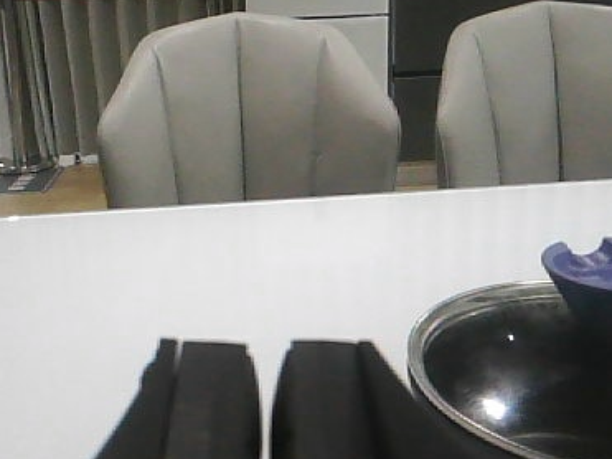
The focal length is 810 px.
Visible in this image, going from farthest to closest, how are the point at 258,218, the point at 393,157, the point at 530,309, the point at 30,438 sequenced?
the point at 393,157 > the point at 258,218 > the point at 30,438 > the point at 530,309

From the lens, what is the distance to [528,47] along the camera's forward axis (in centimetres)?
137.9

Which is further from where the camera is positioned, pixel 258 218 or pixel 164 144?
pixel 164 144

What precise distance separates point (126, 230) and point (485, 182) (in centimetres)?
69.9

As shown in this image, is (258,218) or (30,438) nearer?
(30,438)

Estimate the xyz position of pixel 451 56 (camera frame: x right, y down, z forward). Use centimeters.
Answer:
(23.8, -28.4, 134.0)

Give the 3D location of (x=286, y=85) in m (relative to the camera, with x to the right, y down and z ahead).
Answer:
(-0.033, -0.243, 1.353)

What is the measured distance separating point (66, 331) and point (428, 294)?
0.285 meters

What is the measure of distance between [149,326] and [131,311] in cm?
3.3

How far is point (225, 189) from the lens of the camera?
4.498 ft

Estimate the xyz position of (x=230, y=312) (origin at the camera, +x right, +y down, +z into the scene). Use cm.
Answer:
(-6.0, 6.5, 63.3)

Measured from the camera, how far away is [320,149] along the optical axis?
134.1cm

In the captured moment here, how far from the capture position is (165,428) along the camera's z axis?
0.093 meters

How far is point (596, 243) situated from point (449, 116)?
544 millimetres

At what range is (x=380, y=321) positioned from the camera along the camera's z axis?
0.615 metres

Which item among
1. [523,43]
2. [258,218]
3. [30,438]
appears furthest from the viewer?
[523,43]

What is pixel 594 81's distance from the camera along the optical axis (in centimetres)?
137.8

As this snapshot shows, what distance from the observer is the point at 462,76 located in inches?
51.54

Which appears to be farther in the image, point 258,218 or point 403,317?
point 258,218

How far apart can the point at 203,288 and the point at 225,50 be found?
0.768m

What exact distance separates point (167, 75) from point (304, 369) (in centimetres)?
125.8

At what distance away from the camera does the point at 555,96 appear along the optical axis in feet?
4.583

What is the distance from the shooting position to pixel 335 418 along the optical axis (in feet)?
0.328
